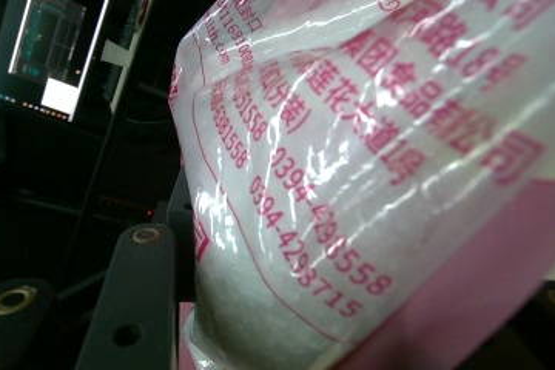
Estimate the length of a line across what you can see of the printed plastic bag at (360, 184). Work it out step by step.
Physical size ≈ 6.2 cm
Edge pixels: (190, 184), (524, 184)
Apparent size = 524 - 190 = 334 px
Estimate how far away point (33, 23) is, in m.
1.577
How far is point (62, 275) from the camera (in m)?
1.146
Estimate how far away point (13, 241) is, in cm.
152.7
